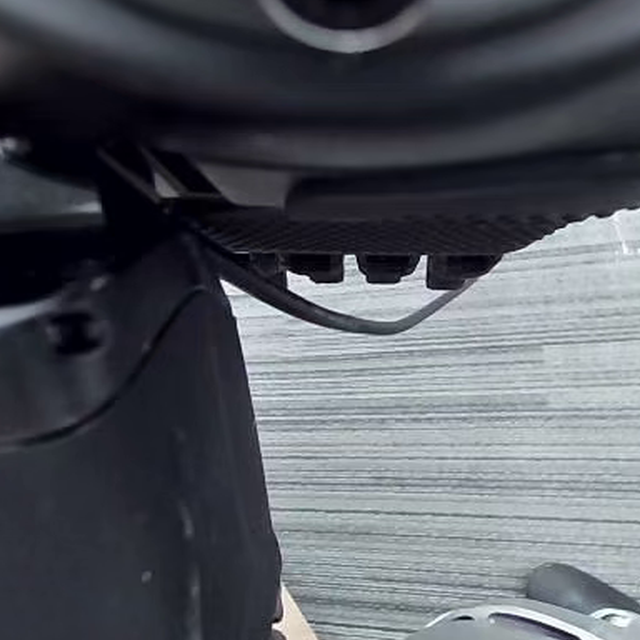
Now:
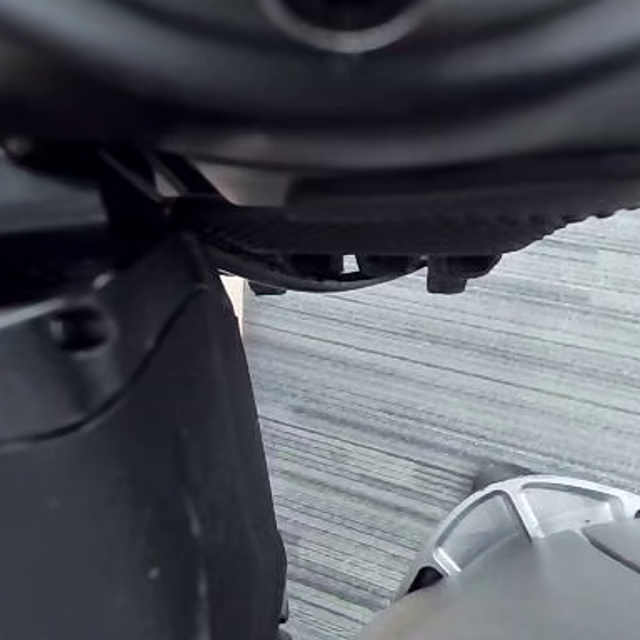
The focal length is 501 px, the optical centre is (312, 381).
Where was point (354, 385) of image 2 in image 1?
[330, 554]
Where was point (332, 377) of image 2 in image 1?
[306, 549]
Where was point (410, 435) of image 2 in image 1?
[403, 600]
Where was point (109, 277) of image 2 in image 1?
on the gripper
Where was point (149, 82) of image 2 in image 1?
on the gripper
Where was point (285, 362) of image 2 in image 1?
hidden
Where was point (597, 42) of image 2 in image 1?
on the gripper
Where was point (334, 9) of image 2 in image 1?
on the gripper
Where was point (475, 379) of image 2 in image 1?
[453, 518]
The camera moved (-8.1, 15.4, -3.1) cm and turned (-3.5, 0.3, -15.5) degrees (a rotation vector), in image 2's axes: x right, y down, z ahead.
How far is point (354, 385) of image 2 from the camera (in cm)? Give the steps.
Same point in image 1: (330, 554)
Lens distortion: small
Without the rotation = (330, 554) rotated by (3.5, -0.3, 15.5) degrees = (285, 519)
Disparity in y = 519 - 385 = 134 px
Pixels from centre = 519 - 381 = 138 px
Depth = (focal length * move down - pixels from centre * move ahead) / disparity = (501 * 15.4 - 138 * (-3.1)) / 134 = (7715.4 - (-427.8)) / 134 = 8143.2 / 134 = 60.8 cm
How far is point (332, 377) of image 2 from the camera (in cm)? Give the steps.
Same point in image 1: (306, 549)
Lens distortion: small
Without the rotation = (306, 549) rotated by (3.5, -0.3, 15.5) degrees = (264, 508)
Disparity in y = 508 - 377 = 131 px
Pixels from centre = 508 - 381 = 127 px
Depth = (focal length * move down - pixels from centre * move ahead) / disparity = (501 * 15.4 - 127 * (-3.1)) / 131 = (7715.4 - (-393.7)) / 131 = 8109.1 / 131 = 61.9 cm
